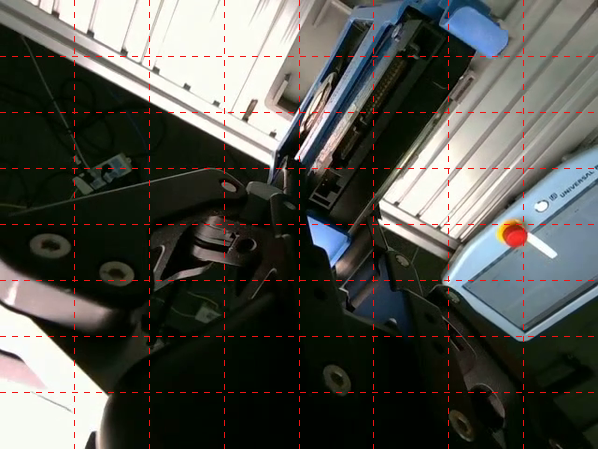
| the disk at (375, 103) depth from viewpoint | 12.3cm. |
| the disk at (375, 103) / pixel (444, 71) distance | 2.3cm. |
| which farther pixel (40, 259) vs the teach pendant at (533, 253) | The teach pendant at (533, 253). |
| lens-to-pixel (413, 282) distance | 11.5cm. |
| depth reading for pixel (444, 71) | 11.7cm. |
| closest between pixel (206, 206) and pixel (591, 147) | Pixel (206, 206). |
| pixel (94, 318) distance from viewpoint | 6.3cm. |
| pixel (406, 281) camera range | 11.4cm. |
